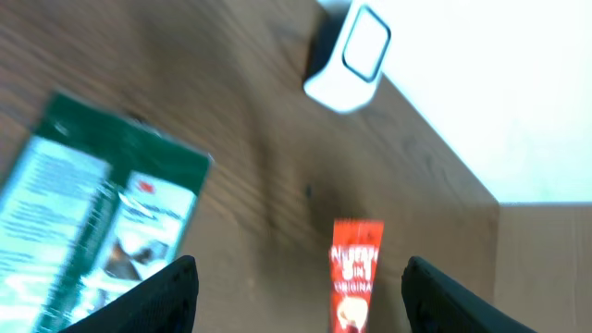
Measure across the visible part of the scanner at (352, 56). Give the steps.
Actual span ≈ 10.4 cm
Edges: (312, 46), (382, 64)
Span in the image = sqrt((382 - 312)^2 + (64 - 46)^2) = 72 px
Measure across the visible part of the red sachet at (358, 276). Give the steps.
Actual span ≈ 2.7 cm
Edges: (330, 272), (375, 279)
Span in the image = sqrt((375 - 330)^2 + (279 - 272)^2) = 46 px
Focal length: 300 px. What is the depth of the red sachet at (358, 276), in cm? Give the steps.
Depth = focal length * actual span / span in the image = 300 * 2.7 / 46 = 17.6 cm
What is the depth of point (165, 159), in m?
0.278
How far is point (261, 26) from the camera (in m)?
0.378
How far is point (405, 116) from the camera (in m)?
0.598
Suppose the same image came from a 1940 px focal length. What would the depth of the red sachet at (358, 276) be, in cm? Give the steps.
Depth = focal length * actual span / span in the image = 1940 * 2.7 / 46 = 113.9 cm
